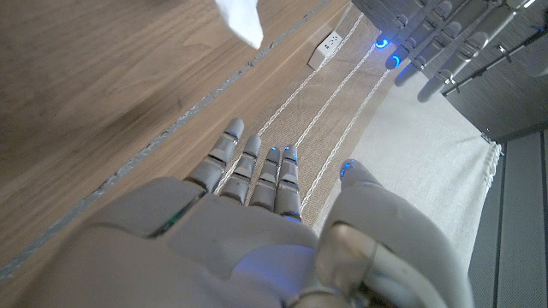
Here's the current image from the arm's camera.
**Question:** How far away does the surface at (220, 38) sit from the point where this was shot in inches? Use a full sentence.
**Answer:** Seen from the camera, the surface at (220, 38) lies at a depth of 8.7 inches.

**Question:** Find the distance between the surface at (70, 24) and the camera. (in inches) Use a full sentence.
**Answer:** The z-distance from the camera to the surface at (70, 24) is 3.9 inches.

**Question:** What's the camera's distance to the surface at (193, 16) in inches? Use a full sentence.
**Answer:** The camera sees the surface at (193, 16) at a depth of 6.6 inches.

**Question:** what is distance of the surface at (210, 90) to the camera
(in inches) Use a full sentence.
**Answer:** From the lens, the surface at (210, 90) is about 10.5 inches away.

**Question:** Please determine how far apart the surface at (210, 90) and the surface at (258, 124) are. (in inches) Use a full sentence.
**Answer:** The distance of the surface at (210, 90) from the surface at (258, 124) is about 11.9 inches.

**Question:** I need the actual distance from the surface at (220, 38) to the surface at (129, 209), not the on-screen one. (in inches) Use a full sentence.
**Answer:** distance from the surface at (220, 38) to the surface at (129, 209) is roughly 8.5 inches

